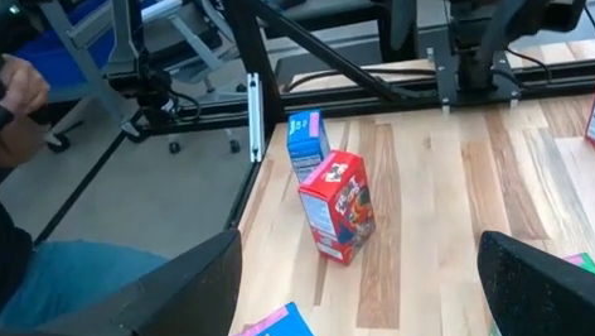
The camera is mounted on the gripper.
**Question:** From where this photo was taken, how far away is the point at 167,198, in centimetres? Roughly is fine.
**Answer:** 209 cm

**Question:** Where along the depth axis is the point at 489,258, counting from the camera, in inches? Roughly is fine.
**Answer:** 4 in

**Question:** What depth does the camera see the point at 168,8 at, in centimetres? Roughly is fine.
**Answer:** 186 cm

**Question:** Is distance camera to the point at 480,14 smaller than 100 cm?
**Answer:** yep

